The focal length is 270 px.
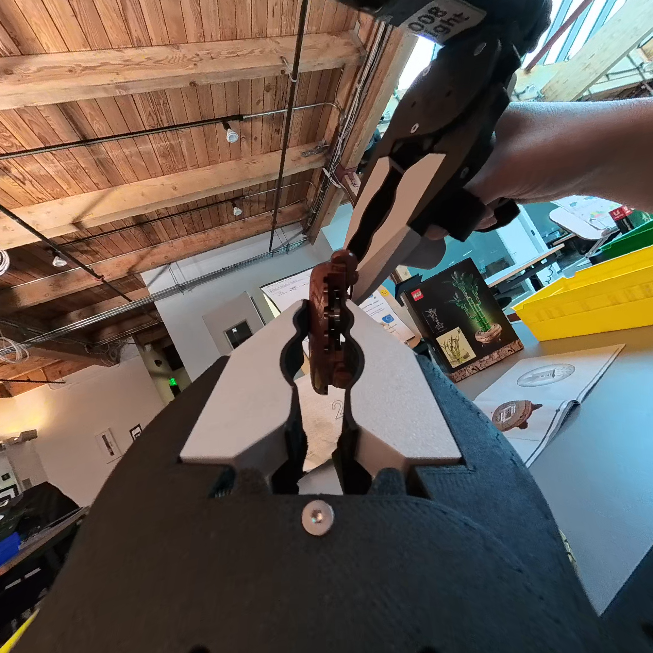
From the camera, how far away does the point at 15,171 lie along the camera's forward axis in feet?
7.635

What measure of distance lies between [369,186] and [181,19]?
2.898 meters

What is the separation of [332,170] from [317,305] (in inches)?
164.32

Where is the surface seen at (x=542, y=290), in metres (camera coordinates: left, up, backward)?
(-0.562, 0.092, -0.712)

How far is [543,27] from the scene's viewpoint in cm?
14.8

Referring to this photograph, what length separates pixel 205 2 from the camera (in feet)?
6.288

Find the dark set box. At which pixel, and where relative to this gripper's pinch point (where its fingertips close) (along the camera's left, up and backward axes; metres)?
(463, 318), offset (-0.344, 0.007, -0.537)

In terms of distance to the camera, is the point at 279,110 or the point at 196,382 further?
the point at 279,110

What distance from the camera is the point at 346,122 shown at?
10.119 feet

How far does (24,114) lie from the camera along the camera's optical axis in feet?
6.595

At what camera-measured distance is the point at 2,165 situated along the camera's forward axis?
7.366 feet

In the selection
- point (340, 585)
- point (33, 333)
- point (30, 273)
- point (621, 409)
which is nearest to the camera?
point (340, 585)

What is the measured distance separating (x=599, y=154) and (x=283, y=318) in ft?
0.654

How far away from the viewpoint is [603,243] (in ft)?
3.883

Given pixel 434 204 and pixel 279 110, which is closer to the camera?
pixel 434 204

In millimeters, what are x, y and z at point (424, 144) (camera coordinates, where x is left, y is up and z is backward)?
(-58, 108, -162)

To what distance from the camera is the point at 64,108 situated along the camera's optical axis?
207.8cm

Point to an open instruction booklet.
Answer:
(551, 399)

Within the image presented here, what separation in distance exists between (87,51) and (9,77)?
0.493m
